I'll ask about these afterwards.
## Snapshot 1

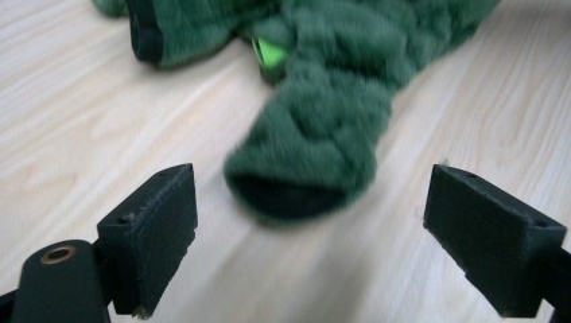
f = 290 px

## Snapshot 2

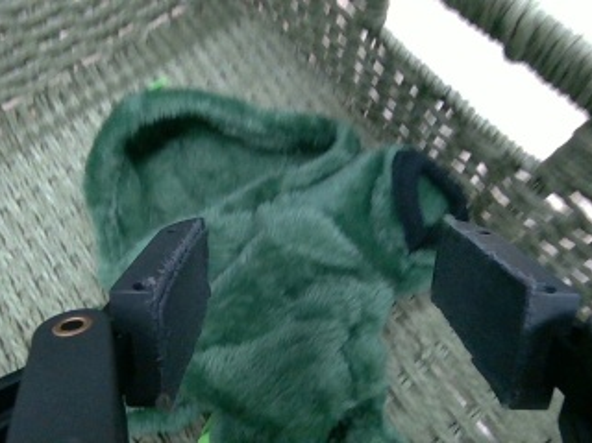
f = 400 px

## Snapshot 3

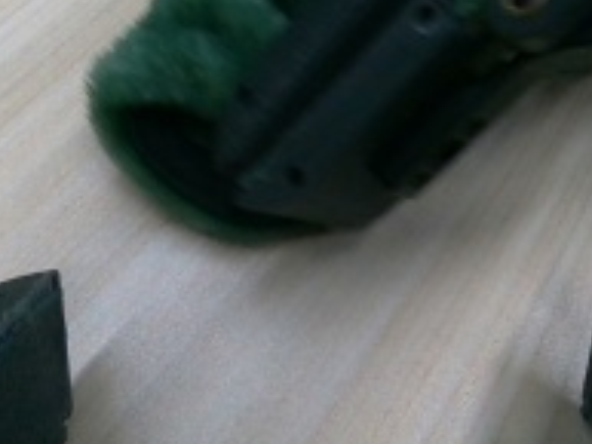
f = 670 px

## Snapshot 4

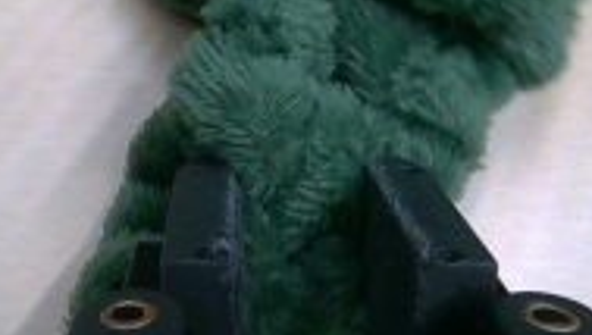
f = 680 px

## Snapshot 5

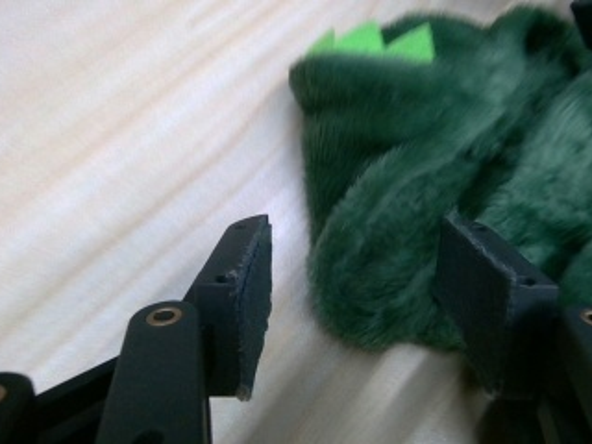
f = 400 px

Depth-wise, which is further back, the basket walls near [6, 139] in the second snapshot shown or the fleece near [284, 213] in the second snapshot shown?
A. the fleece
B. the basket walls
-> B
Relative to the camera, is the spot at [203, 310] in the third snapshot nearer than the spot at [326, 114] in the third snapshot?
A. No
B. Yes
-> A
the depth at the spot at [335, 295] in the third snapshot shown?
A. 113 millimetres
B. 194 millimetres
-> A
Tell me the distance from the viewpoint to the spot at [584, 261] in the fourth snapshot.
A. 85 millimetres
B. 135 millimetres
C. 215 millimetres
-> B
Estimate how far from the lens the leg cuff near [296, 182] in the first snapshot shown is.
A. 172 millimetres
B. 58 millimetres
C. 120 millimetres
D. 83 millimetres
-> C
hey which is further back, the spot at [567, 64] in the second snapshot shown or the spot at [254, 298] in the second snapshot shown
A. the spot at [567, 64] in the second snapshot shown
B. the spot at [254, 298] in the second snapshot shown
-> B
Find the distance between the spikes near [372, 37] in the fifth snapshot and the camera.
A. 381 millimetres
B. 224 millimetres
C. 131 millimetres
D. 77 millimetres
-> C
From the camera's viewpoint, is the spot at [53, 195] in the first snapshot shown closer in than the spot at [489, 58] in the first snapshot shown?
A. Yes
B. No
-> A
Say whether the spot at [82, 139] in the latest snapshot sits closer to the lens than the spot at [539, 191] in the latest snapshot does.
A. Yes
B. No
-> B
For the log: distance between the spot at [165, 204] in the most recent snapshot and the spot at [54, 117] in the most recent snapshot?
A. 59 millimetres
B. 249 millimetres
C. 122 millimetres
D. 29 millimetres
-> A
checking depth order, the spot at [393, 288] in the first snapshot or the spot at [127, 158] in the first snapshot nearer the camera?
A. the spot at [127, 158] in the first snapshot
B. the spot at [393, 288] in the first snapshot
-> B
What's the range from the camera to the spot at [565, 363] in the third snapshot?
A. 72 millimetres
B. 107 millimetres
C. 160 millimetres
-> B
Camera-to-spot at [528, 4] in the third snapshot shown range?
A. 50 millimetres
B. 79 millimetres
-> B
